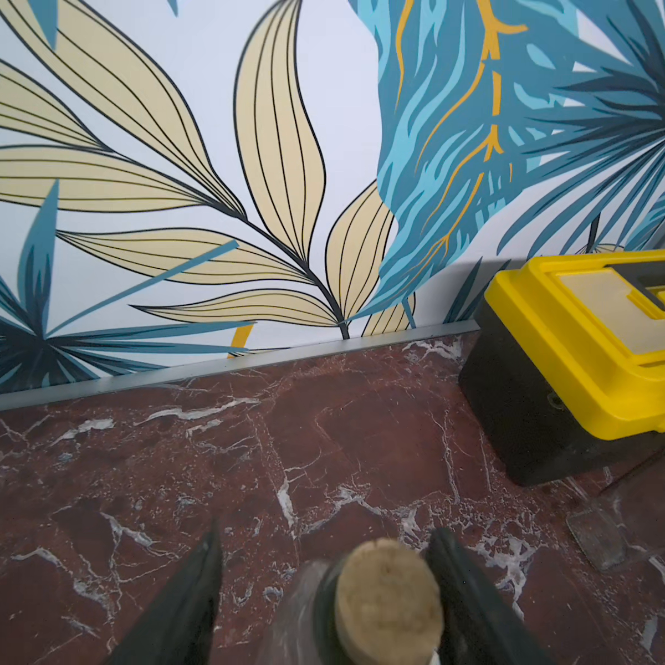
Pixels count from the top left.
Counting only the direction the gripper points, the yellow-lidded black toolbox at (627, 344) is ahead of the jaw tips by eight inches.
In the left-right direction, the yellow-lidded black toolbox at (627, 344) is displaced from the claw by ten inches right.
